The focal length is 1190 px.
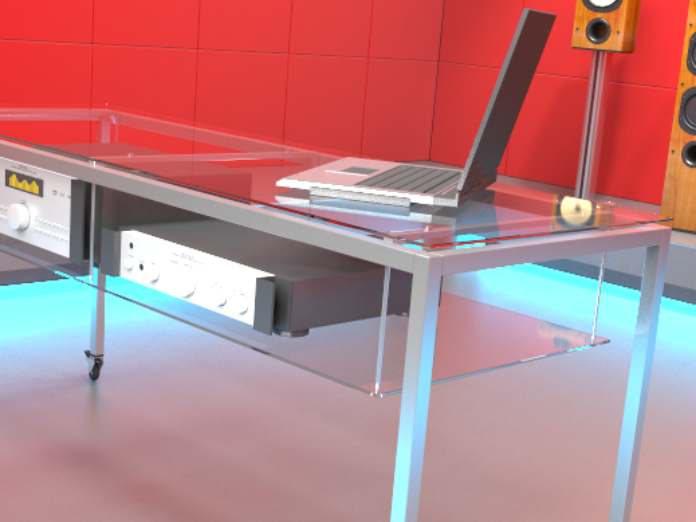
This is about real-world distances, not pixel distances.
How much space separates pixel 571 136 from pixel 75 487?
3643 millimetres

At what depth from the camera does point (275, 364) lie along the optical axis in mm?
3261

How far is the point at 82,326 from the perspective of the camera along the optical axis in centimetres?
348

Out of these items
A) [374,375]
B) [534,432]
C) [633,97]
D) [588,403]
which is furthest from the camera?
[633,97]

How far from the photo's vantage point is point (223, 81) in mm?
5105

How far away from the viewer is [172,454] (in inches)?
101

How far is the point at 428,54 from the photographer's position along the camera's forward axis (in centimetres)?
595

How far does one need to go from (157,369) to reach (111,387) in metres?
0.19

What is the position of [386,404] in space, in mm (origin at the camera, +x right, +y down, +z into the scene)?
(99, 363, 2992)

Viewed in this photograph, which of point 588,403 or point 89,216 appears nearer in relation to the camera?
point 89,216

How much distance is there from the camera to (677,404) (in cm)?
318

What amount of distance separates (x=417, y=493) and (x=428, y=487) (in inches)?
39.4

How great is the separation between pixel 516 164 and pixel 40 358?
3.11 meters

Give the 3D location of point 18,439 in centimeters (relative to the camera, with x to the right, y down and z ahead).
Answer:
(-71, 39, 257)

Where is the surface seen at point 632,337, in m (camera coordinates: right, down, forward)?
(0.93, 0.25, 3.86)

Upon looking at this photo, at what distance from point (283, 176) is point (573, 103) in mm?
3775

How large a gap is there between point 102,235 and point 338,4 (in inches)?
145

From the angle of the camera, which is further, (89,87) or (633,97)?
(633,97)

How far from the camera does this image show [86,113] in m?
2.62

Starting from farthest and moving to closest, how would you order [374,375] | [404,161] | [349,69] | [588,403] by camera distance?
[404,161]
[349,69]
[588,403]
[374,375]

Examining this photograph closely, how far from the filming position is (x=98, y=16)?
4.63 metres

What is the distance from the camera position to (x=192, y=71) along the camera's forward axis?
4984 mm

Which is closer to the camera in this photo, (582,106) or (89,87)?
(89,87)
